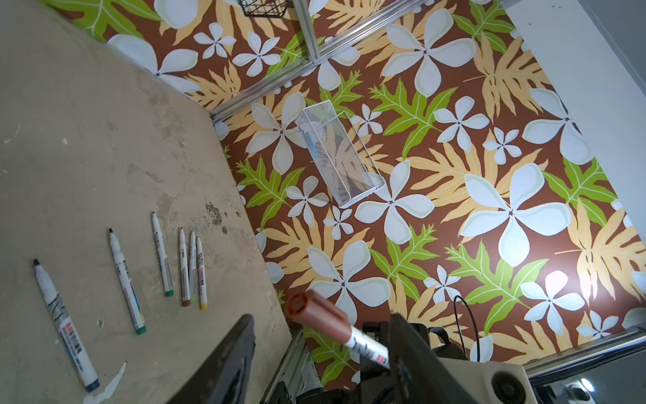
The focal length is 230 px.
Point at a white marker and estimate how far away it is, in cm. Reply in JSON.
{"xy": [119, 261], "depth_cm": 29.5}
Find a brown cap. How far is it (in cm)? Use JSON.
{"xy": [310, 309], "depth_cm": 9.7}
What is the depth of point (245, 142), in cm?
78.9
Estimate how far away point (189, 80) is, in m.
0.63
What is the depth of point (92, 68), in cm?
38.3
